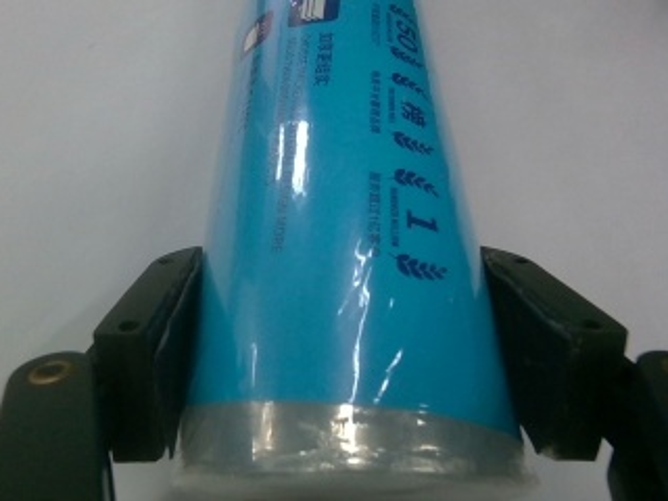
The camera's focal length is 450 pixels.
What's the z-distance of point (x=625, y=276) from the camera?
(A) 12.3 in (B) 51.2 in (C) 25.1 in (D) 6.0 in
D
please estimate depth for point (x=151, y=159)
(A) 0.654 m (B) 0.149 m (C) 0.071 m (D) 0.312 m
B
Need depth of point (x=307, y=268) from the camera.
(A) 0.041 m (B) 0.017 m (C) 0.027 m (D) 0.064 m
D
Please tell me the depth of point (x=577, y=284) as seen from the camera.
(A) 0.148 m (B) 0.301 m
A
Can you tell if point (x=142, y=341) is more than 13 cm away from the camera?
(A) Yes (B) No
B
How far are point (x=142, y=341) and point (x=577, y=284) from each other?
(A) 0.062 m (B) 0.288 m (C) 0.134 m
C
